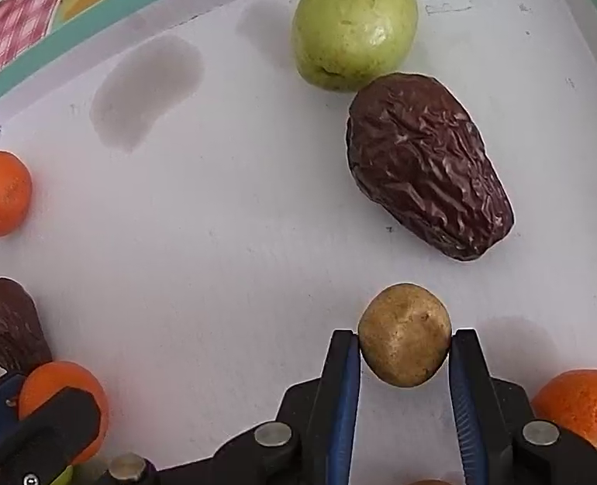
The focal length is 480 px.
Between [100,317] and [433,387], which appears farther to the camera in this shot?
[100,317]

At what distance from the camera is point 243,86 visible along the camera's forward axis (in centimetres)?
17.1

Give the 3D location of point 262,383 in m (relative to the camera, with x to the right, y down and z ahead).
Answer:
(-0.013, 0.045, 0.149)

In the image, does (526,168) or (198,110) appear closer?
(526,168)

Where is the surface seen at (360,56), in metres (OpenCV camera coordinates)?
(0.016, -0.053, 0.128)

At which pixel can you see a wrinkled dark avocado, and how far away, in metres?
[426,165], 0.116 metres

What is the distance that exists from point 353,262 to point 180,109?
0.093m

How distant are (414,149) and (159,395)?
12.1 centimetres

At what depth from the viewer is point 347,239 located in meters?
0.148

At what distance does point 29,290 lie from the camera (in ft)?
0.633

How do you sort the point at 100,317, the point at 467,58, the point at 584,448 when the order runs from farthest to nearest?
1. the point at 100,317
2. the point at 467,58
3. the point at 584,448

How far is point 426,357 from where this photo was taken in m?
0.111

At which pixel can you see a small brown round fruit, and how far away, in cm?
[405, 345], 11.0 cm

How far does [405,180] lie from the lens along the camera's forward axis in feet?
0.391

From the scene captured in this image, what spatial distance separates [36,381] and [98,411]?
27 millimetres

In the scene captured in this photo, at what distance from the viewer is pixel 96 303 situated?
0.177 metres

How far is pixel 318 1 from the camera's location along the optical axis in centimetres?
13.0

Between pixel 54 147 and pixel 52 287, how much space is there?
0.213ft

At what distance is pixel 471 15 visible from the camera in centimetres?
14.7
